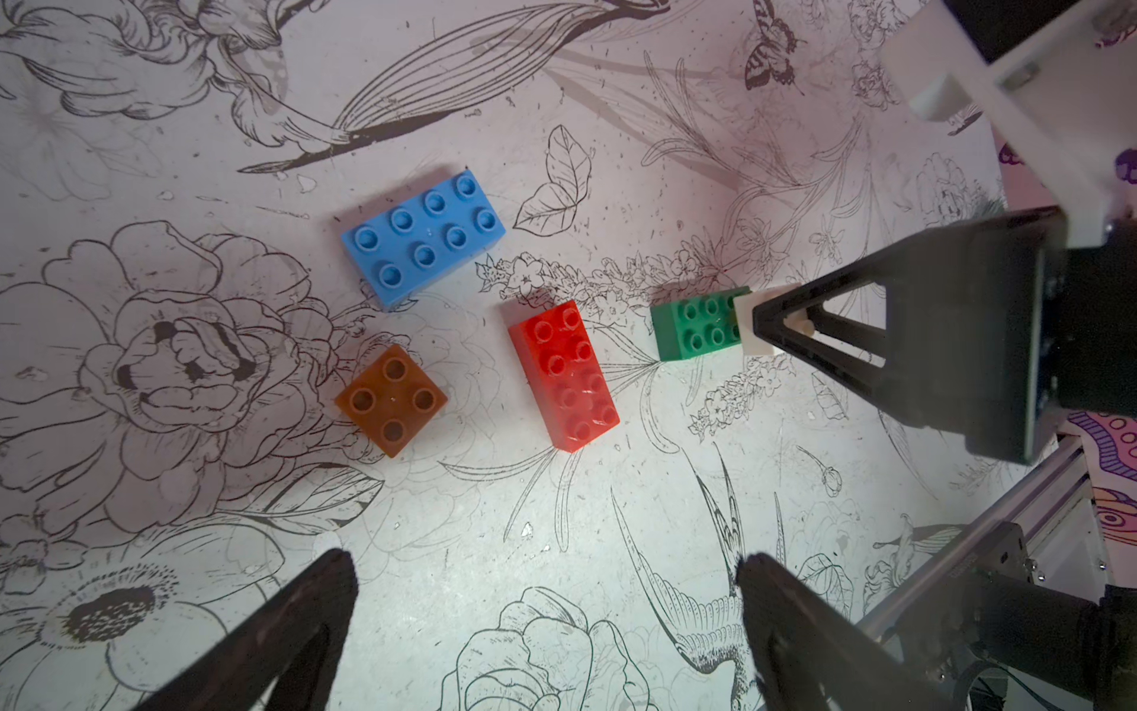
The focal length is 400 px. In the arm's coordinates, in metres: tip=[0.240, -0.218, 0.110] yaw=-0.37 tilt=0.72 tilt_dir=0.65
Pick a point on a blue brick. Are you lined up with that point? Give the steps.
Blue brick: pixel (428, 235)
Spot straight below the gripper: (460, 491)
Gap right in the picture ≈ -0.021 m
Gap up in the picture ≈ 0.107 m
Picture right, in the arm's axes = (cos(yaw), sin(yaw)) = (cos(-0.37), sin(-0.37)) = (0.932, -0.362)
Picture up, in the arm's axes = (-sin(yaw), cos(yaw)) = (0.362, 0.932)
Move = gap right · picture right + gap up · picture up = -0.021 · (0.932, -0.362) + 0.107 · (0.362, 0.932) = (0.019, 0.107) m
Goal = tip + move = (0.240, -0.218) + (0.019, 0.107) = (0.259, -0.111) m
Distance to move = √(0.019² + 0.107²) = 0.109 m
Lined up (within 0.02 m)? 0.109 ≥ 0.02, so no
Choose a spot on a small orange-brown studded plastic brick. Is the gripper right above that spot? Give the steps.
Small orange-brown studded plastic brick: pixel (392, 398)
Spot straight below the gripper: (460, 491)
Gap right in the picture ≈ -0.033 m
Gap up in the picture ≈ 0.041 m
Picture right, in the arm's axes = (cos(yaw), sin(yaw)) = (cos(-0.37), sin(-0.37)) = (0.932, -0.362)
Picture up, in the arm's axes = (-sin(yaw), cos(yaw)) = (0.362, 0.932)
Move = gap right · picture right + gap up · picture up = -0.033 · (0.932, -0.362) + 0.041 · (0.362, 0.932) = (-0.016, 0.050) m
Goal = tip + move = (0.240, -0.218) + (-0.016, 0.050) = (0.224, -0.168) m
Distance to move = √((-0.016)² + 0.050²) = 0.052 m
Lined up (within 0.02 m)? 0.052 ≥ 0.02, so no
